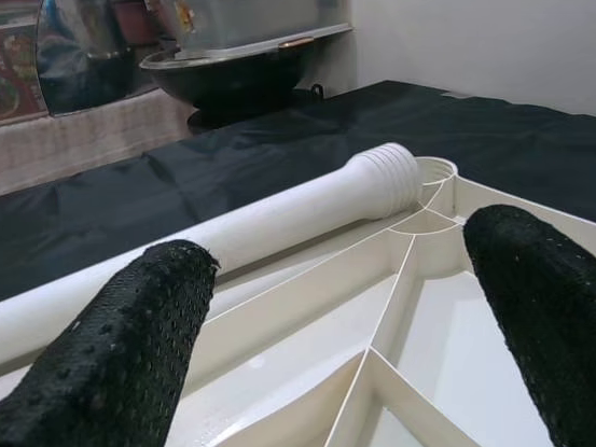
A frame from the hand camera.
550 mm — is pixel column 263, row 363 closer than that to the camera?
A) Yes B) No
A) Yes
What's the depth of pixel column 401, row 156 in this frame?
A) 505 mm B) 822 mm C) 311 mm
C) 311 mm
farther from camera: pixel column 125, row 283 than pixel column 160, row 140?
A) Yes B) No
B) No
Depth of pixel column 1, row 378 from the viewer?
A) 395 mm B) 237 mm
B) 237 mm
what is distance of pixel column 107, row 73 to the camera
A) 954 mm B) 671 mm
A) 954 mm
